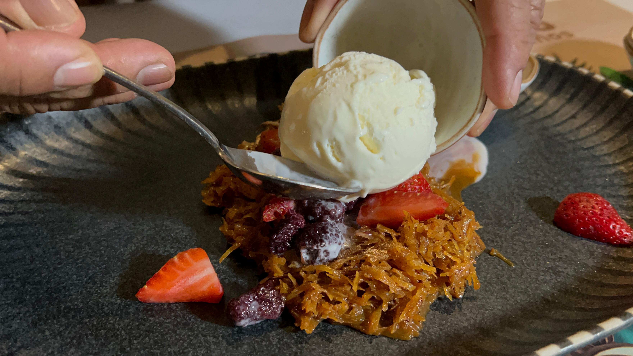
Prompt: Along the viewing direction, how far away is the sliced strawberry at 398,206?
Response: Roughly 167 millimeters from the viewpoint.

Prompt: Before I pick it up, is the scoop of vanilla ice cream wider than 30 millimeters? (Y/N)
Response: Y

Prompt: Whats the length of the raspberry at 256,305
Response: It comes to about 18 millimeters.

